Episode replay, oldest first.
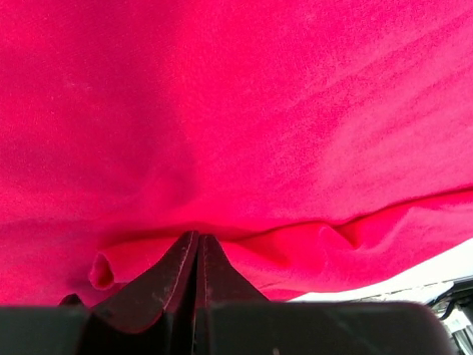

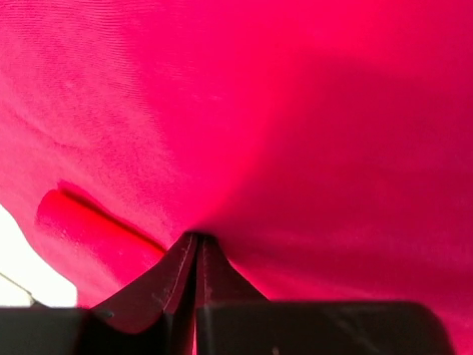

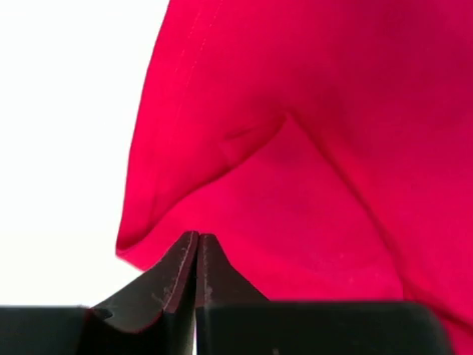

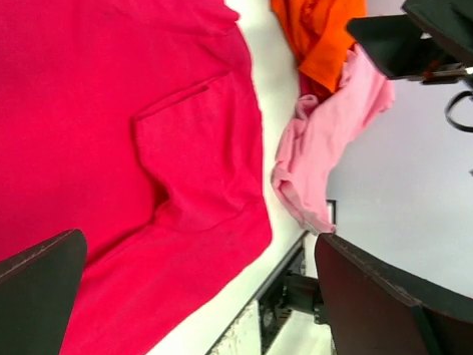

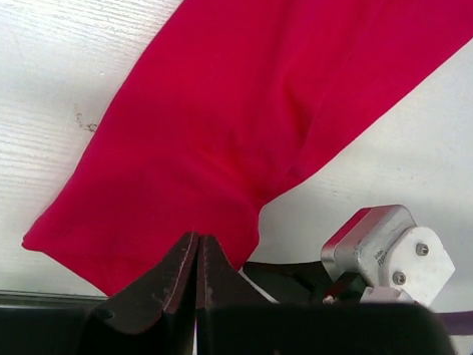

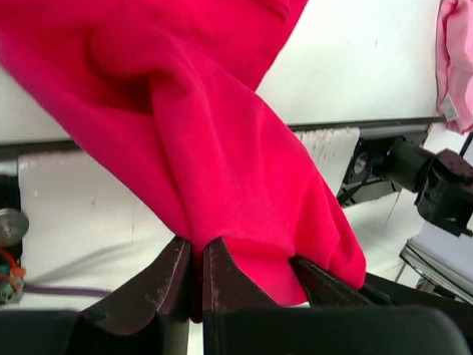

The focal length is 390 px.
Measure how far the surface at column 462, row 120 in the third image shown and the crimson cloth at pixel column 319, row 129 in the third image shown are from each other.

Close to 6.1 cm.

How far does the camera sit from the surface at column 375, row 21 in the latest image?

Close to 43.2 cm.

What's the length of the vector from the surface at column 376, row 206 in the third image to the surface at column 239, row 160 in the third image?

7.6 cm or so.

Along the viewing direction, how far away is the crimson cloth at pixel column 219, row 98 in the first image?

Roughly 13.1 cm from the viewpoint.

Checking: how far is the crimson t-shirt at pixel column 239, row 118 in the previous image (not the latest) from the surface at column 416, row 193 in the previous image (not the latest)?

Straight line: 20.0 cm.

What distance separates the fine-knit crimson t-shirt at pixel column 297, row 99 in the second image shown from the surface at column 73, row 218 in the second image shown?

About 13.2 cm, straight-line.

